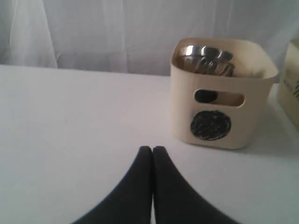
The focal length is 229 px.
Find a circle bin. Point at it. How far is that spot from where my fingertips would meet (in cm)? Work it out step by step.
Where the fingertips would meet: at (152, 162), depth ≈ 12.0 cm
Circle bin: at (219, 112), depth ≈ 37.7 cm
Ahead = object depth - fingertip depth = 37.7 - 12.0 = 25.7 cm
Right of the fingertips ≈ 11.5 cm
Down from the fingertips ≈ -1.5 cm
Distance = √(ahead² + right² + down²) = √(25.7² + 11.5² + (-1.5)²) = 28.2 cm
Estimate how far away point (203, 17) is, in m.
0.69
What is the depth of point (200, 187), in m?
0.35
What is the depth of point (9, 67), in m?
0.78
